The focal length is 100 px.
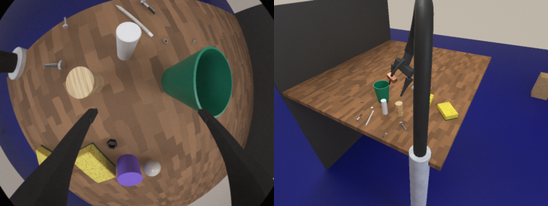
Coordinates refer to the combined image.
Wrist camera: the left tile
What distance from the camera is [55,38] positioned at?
0.434 feet

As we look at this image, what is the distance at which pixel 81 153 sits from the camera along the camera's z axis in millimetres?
162

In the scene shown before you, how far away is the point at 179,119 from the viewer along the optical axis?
21.5cm

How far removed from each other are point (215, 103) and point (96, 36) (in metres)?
0.239

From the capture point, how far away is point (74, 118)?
6.86 inches

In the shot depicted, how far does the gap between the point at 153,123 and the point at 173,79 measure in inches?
4.26

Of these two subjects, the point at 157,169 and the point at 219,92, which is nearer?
the point at 219,92

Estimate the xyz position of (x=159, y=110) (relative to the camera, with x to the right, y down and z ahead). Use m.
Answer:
(0.046, 0.015, 0.202)

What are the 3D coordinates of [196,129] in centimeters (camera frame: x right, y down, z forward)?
(16.2, 7.2, 23.3)

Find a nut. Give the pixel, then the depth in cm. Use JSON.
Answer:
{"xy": [111, 146], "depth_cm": 19.4}

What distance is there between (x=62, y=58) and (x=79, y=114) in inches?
4.76

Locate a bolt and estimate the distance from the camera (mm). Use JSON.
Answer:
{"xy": [60, 65], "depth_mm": 135}

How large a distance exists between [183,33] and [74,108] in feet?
0.978

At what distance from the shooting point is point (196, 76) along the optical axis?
0.161 metres

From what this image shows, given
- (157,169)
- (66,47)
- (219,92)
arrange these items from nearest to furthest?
1. (219,92)
2. (66,47)
3. (157,169)

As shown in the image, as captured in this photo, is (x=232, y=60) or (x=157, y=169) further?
(x=232, y=60)

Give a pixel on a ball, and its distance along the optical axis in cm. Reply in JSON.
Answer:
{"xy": [151, 167], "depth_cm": 18.8}

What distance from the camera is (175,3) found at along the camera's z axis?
0.158 meters

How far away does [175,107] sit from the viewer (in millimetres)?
207

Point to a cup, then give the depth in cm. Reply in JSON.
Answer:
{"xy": [206, 81], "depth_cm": 14.2}

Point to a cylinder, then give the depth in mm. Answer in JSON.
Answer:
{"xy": [83, 82], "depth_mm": 99}

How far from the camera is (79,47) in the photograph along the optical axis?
0.495ft
